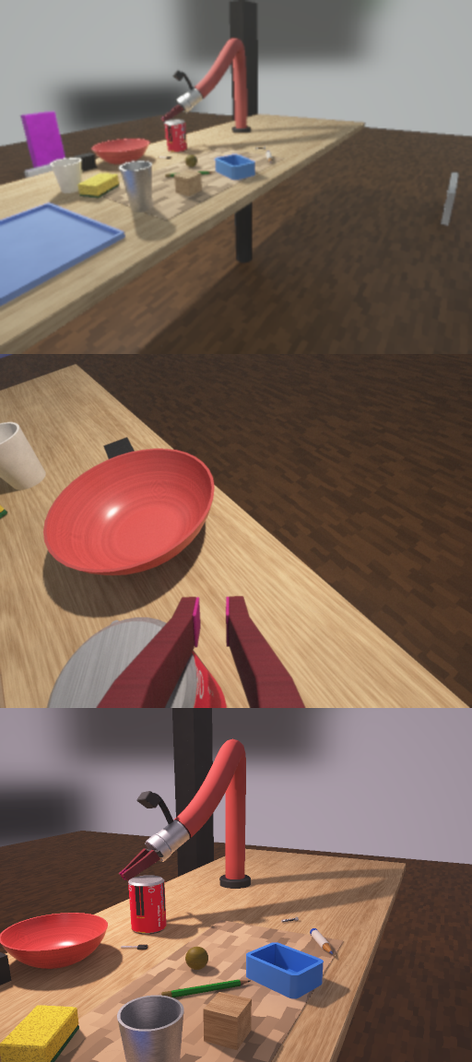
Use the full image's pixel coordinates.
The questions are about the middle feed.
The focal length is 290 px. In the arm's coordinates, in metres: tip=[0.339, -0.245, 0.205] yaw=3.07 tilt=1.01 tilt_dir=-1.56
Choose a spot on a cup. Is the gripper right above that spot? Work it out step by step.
Cup: pixel (19, 459)
Spot straight below the gripper: (236, 666)
Gap right in the image ≈ -0.298 m
Gap up in the image ≈ 0.276 m
Image right, in the arm's axes = (cos(yaw), sin(yaw)) = (cos(3.07), sin(3.07)) = (-0.997, 0.072)
Image up, in the arm's axes = (-sin(yaw), cos(yaw)) = (-0.072, -0.997)
Move = gap right · image right + gap up · image up = -0.298 · (-0.997, 0.072) + 0.276 · (-0.072, -0.997) = (0.277, -0.297) m
New position = tip + move = (0.339, -0.245) + (0.277, -0.297) = (0.616, -0.542) m
Distance to move = √(0.277² + (-0.297)²) = 0.406 m
Lined up (within 0.02 m)? 0.406 ≥ 0.02, so no
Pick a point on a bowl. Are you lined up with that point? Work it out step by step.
Bowl: pixel (129, 511)
Spot straight below the gripper: (236, 666)
Gap right in the image ≈ -0.133 m
Gap up in the image ≈ 0.191 m
Image right, in the arm's axes = (cos(yaw), sin(yaw)) = (cos(3.07), sin(3.07)) = (-0.997, 0.072)
Image up, in the arm's axes = (-sin(yaw), cos(yaw)) = (-0.072, -0.997)
Move = gap right · image right + gap up · image up = -0.133 · (-0.997, 0.072) + 0.191 · (-0.072, -0.997) = (0.119, -0.200) m
New position = tip + move = (0.339, -0.245) + (0.119, -0.200) = (0.458, -0.445) m
Distance to move = √(0.119² + (-0.200)²) = 0.233 m
Lined up (within 0.02 m)? 0.233 ≥ 0.02, so no
